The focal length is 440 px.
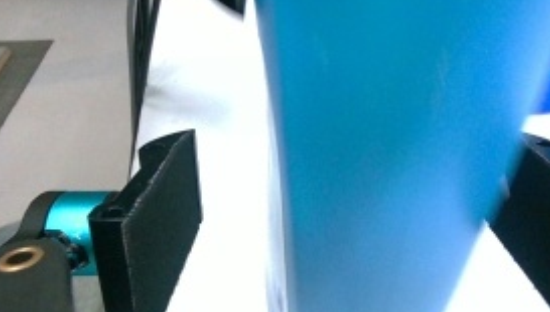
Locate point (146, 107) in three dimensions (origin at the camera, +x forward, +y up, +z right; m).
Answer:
(0.418, 0.046, -0.121)

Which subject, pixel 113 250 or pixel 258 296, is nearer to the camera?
pixel 113 250

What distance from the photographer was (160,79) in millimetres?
462

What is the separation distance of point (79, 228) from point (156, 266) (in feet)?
0.057

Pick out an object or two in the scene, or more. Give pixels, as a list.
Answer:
- bottle [405,115]

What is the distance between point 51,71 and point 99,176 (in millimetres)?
694

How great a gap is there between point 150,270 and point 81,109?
177.2 cm

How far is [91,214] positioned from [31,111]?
1.775 metres

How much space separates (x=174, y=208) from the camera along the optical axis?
109 millimetres

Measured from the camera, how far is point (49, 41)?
2030 millimetres

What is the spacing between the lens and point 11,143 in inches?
58.55

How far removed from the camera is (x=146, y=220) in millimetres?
89

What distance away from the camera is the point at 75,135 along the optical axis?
1.583m

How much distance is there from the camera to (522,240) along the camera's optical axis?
0.099 meters

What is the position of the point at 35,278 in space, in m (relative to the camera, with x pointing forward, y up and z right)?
(0.069, -0.018, -0.036)

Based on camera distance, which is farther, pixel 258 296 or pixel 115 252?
pixel 258 296

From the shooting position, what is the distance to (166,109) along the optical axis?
42.3 cm
